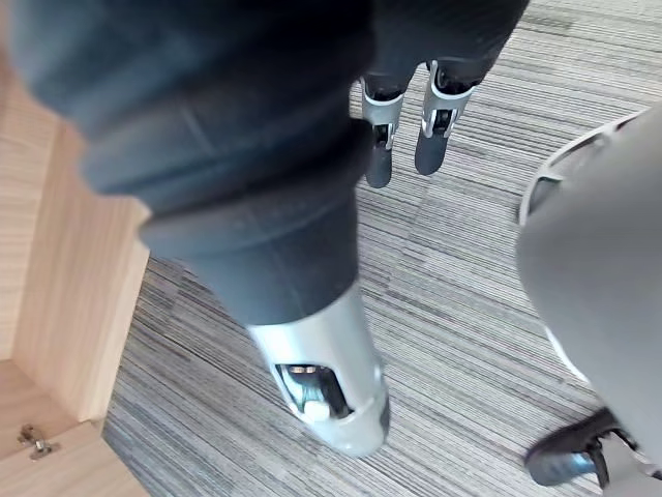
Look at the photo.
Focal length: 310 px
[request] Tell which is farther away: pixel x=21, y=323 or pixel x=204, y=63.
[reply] pixel x=21, y=323
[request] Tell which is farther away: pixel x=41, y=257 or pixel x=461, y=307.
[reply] pixel x=41, y=257
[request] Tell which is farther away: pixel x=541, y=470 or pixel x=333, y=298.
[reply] pixel x=541, y=470
